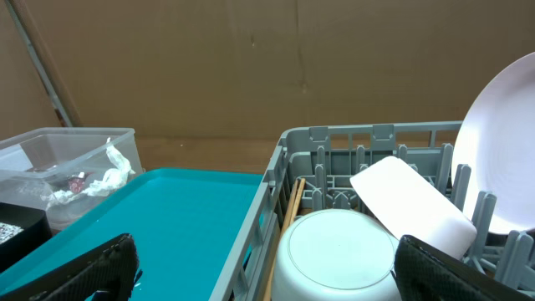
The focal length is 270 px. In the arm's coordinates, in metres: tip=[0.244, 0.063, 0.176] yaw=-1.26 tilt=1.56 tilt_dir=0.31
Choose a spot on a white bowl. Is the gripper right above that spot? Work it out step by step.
White bowl: pixel (337, 247)
Where the gripper would land: below the picture
Error right in the picture: about 0.044 m
Error up in the picture: about 0.086 m
Picture right, in the arm's axes = (cos(yaw), sin(yaw)) = (cos(-1.26), sin(-1.26)) = (0.306, -0.952)
Picture up, in the arm's axes = (-sin(yaw), cos(yaw)) = (0.952, 0.306)
Move = error right * picture right + error up * picture up = 0.044 * (0.306, -0.952) + 0.086 * (0.952, 0.306) = (0.095, -0.016) m
Goal = tip + move = (0.244, 0.063) + (0.095, -0.016) = (0.339, 0.047) m
Length of the move = sqrt(0.095^2 + (-0.016)^2) = 0.096 m
Lined up (within 0.02 m)? 0.096 >= 0.02, so no
